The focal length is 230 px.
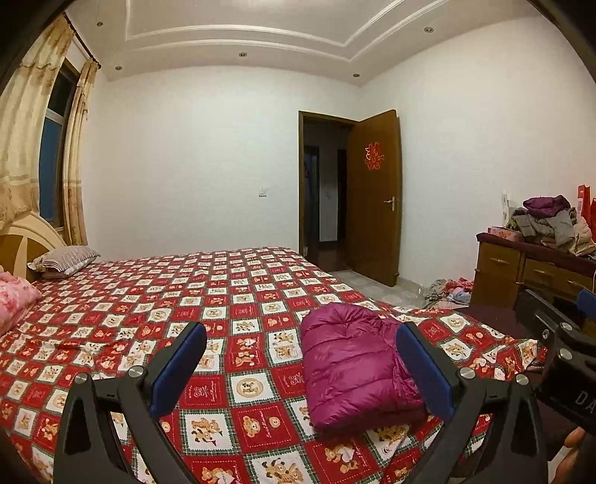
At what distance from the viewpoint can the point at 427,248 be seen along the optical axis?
83.33 inches

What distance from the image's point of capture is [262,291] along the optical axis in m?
0.863

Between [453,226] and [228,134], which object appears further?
[228,134]

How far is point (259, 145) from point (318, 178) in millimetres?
2062

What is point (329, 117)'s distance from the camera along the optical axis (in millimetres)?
2540

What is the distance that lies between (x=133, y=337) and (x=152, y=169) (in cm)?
206.2

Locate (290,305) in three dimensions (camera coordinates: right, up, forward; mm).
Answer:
(-33, -162, 749)

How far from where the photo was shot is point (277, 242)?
2602 mm

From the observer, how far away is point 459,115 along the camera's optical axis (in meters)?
1.391

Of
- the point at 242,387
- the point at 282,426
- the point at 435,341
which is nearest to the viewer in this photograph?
the point at 282,426

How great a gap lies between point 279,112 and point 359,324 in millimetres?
2616

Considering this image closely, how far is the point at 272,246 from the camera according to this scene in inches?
101.64

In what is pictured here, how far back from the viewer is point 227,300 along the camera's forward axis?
2.573ft

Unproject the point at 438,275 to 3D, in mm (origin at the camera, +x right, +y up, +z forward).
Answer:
(1390, -196, 2006)

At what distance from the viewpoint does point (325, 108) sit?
2.510 metres

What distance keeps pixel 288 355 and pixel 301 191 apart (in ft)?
7.705

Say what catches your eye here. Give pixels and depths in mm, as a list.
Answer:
- magenta puffer jacket (350,369): 353 mm
- bed (186,298): 792 mm

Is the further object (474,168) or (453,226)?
(453,226)
